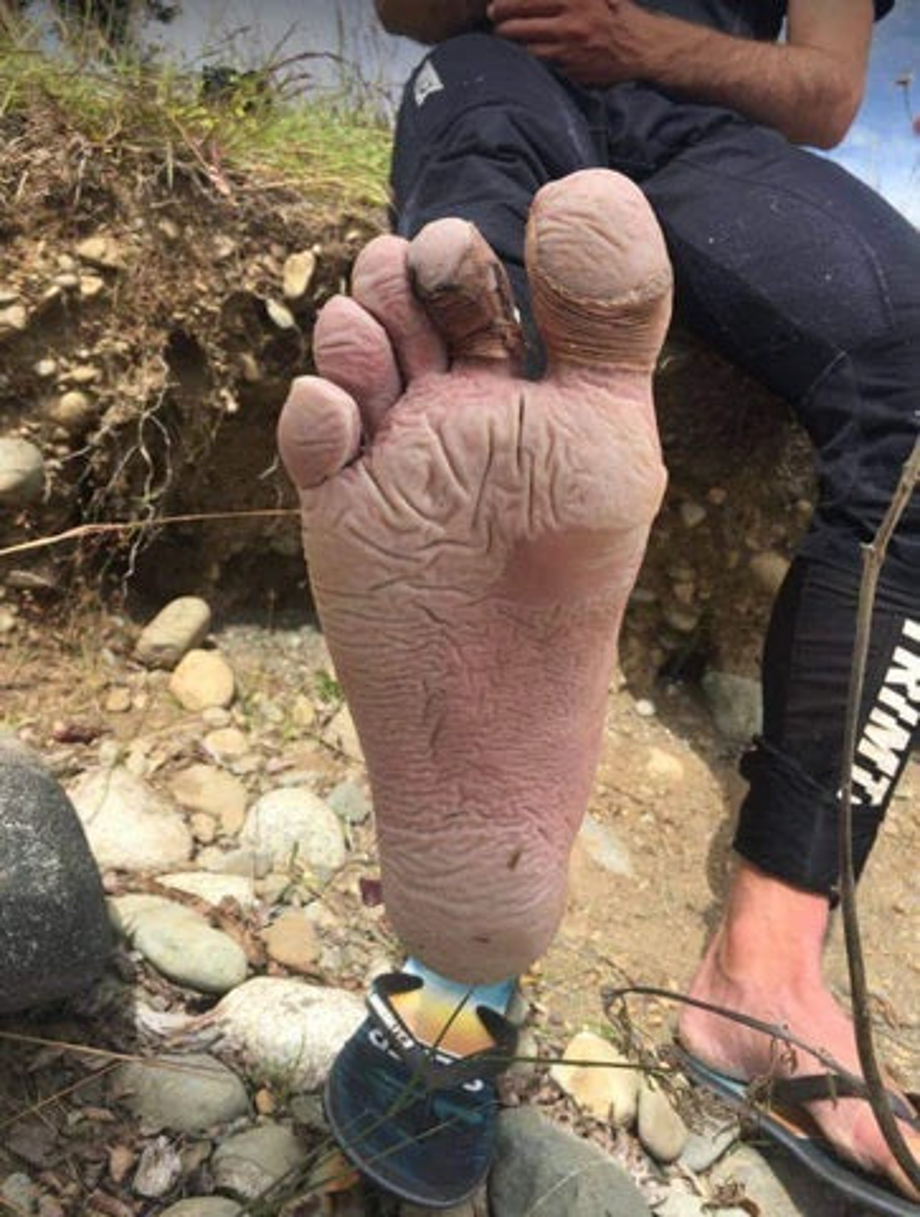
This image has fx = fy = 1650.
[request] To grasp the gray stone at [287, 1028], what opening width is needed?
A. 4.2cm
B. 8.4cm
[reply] B
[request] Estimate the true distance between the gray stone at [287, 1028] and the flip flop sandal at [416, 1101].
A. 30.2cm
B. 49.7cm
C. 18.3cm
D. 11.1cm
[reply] D
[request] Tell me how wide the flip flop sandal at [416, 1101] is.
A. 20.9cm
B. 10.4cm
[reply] B
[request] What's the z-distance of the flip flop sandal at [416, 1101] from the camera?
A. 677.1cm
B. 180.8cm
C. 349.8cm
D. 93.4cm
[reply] D
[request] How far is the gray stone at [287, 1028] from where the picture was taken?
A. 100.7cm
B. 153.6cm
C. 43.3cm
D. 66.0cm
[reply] A
